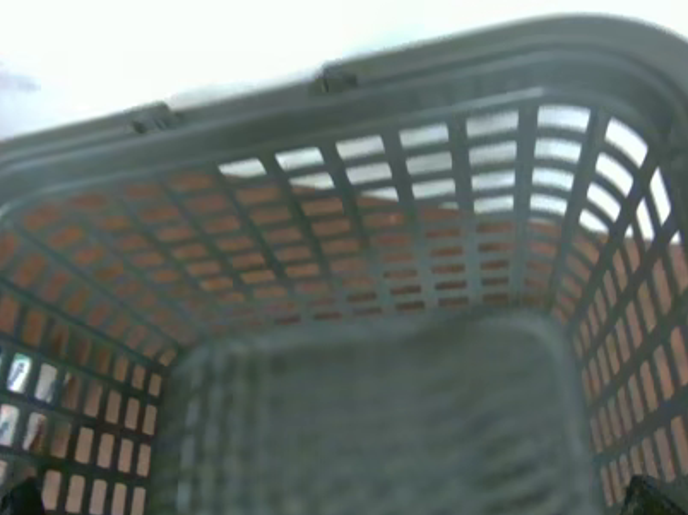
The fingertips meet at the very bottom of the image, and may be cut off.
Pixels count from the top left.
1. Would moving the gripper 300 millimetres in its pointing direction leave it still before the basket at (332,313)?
Yes.
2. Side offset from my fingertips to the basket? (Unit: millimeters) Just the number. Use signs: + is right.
-7
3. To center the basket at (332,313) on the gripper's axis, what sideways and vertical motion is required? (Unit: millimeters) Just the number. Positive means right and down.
(-7, 140)
